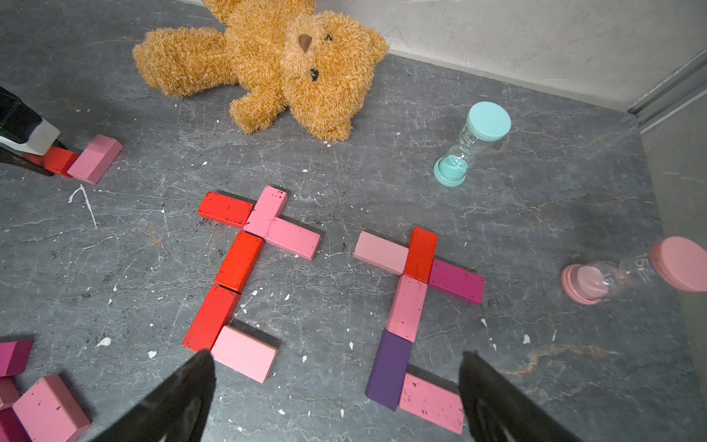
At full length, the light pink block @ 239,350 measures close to 0.06 m.
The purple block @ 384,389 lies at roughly 0.24 m from the camera.
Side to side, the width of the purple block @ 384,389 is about 0.03 m.
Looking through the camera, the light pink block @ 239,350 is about 0.25 m away.
